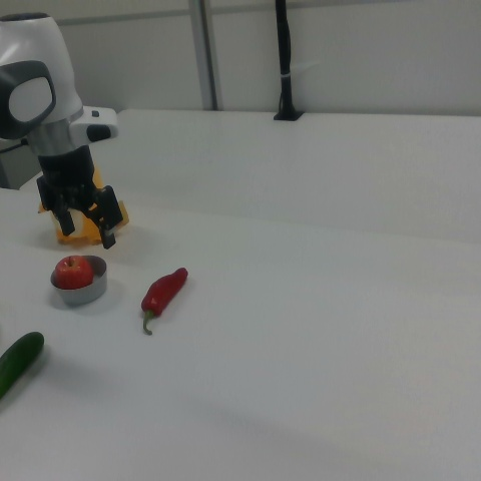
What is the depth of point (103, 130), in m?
0.84
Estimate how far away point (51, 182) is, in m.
0.87
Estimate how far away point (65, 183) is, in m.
0.87
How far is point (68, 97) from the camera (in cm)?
81.3
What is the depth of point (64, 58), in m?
0.79
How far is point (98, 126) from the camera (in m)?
0.83
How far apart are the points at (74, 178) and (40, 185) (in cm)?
10.3
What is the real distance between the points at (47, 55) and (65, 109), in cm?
7.5
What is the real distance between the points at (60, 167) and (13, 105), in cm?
14.9
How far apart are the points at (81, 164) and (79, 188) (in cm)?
3.9
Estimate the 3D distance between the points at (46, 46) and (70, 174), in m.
0.18
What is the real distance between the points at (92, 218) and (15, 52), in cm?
26.7
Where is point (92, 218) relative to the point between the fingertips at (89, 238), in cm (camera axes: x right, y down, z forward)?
1.2, -3.0, -6.1
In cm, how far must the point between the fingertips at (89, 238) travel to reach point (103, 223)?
7.3
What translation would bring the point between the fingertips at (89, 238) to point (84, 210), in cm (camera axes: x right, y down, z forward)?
0.0, -4.1, -6.6
